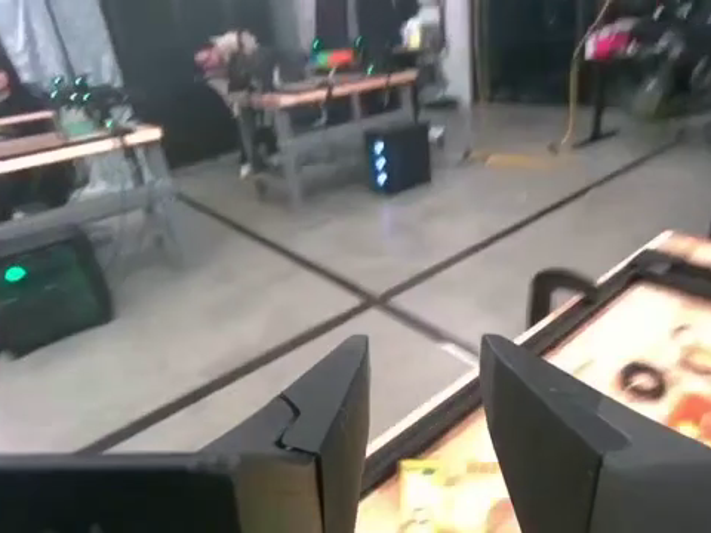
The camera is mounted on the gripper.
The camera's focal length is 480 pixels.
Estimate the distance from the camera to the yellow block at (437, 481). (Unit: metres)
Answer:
0.42 metres
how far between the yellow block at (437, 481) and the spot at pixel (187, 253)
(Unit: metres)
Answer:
3.13 metres
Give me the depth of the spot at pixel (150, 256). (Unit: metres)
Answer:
3.38 metres
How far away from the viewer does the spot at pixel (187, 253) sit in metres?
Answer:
3.30 metres
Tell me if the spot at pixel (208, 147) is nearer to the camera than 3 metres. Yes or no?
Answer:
no
